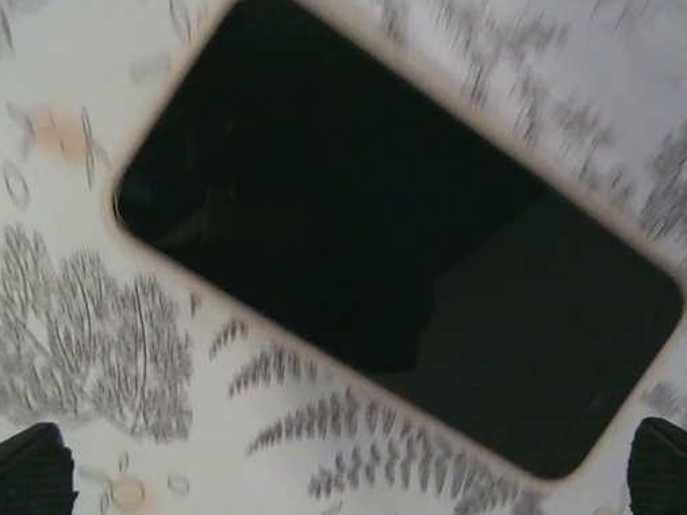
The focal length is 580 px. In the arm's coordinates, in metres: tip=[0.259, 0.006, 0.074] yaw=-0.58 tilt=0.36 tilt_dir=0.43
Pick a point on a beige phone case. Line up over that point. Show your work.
Beige phone case: pixel (403, 233)
Spot straight below the gripper: (316, 358)
Gap right in the picture ≈ 0.022 m
Gap up in the picture ≈ 0.031 m
Picture right, in the arm's axes = (cos(yaw), sin(yaw)) = (cos(-0.58), sin(-0.58)) = (0.836, -0.548)
Picture up, in the arm's axes = (-sin(yaw), cos(yaw)) = (0.548, 0.836)
Move = gap right × picture right + gap up × picture up = 0.022 × (0.836, -0.548) + 0.031 × (0.548, 0.836) = (0.035, 0.014) m
Target = tip + move = (0.259, 0.006) + (0.035, 0.014) = (0.294, 0.020) m
Length of the move = √(0.035² + 0.014²) = 0.038 m
Already lined up (within 0.02 m)? 0.038 ≥ 0.02, so no
